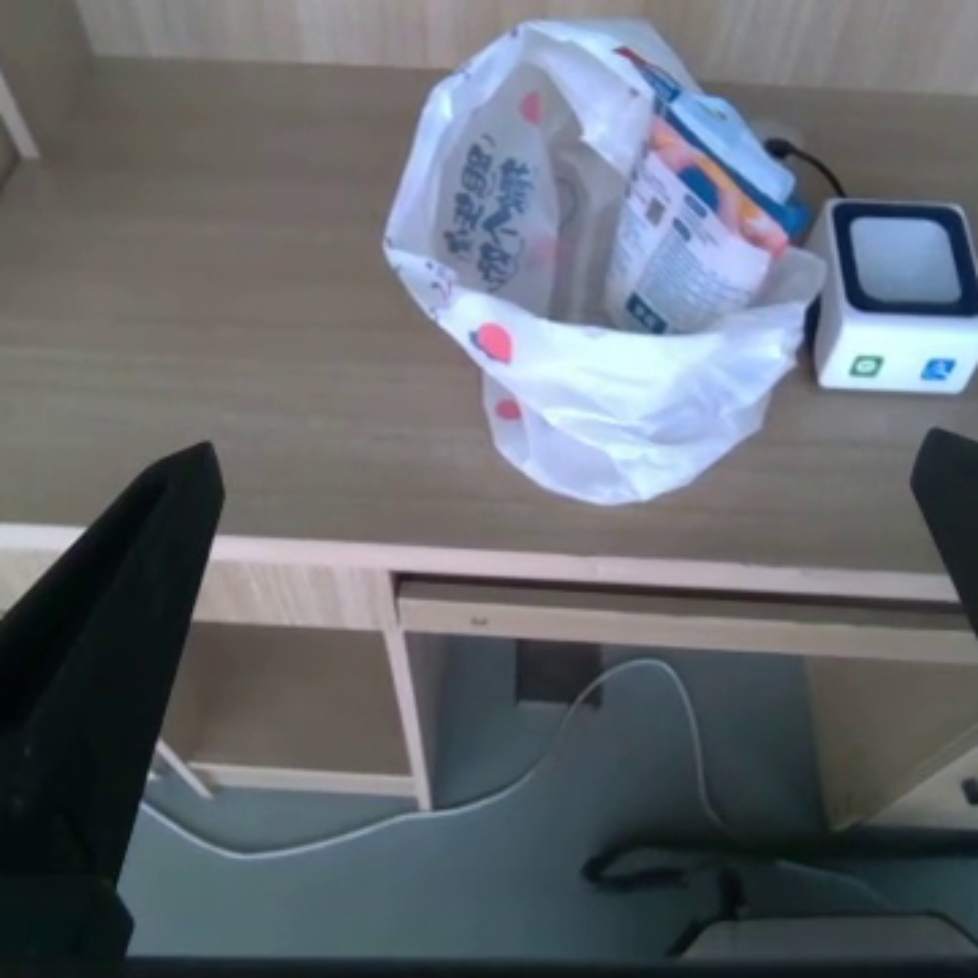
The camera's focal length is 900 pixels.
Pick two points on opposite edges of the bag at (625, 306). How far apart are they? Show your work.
Actual span ≈ 27.5 cm
Edges: (457, 71), (727, 449)
Span in pixels = √((727 - 457)² + (449 - 71)²) = 465 px
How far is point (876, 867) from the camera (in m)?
1.07
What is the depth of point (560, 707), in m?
1.18
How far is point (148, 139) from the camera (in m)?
0.70
